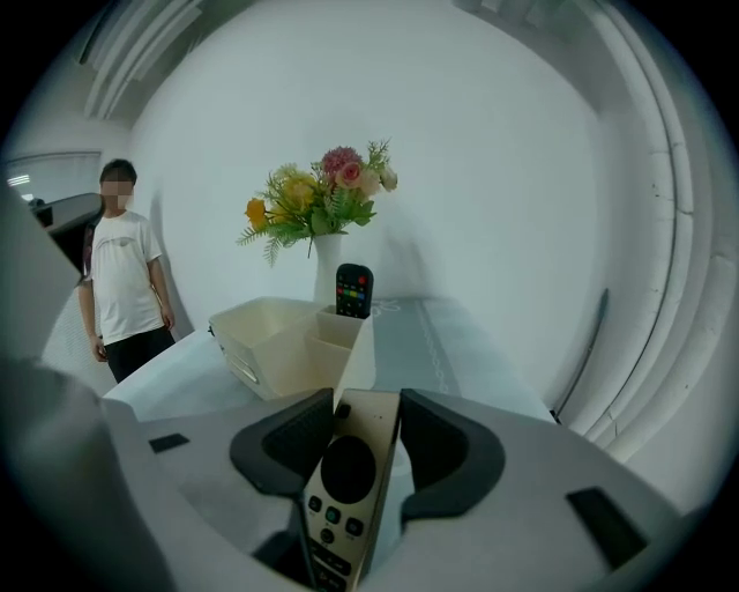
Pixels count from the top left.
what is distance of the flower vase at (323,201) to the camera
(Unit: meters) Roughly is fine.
0.25 m.
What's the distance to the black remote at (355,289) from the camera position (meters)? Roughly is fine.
0.19 m.
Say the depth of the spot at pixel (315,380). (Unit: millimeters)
208 mm.
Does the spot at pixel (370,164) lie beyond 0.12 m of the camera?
Yes.
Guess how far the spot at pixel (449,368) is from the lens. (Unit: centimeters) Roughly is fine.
24 cm.
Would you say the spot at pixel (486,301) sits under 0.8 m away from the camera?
Yes.
